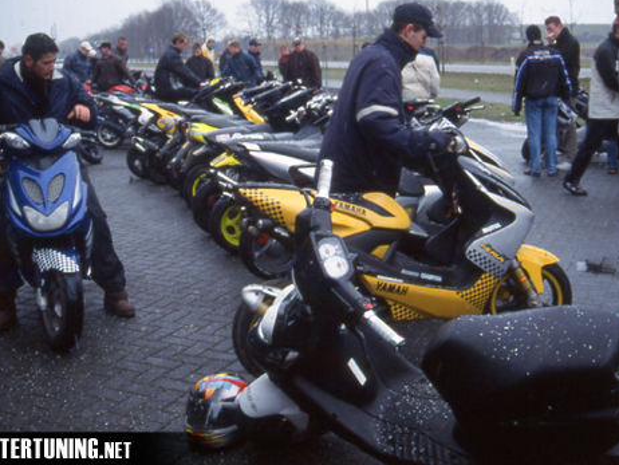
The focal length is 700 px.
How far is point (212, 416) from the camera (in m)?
2.982
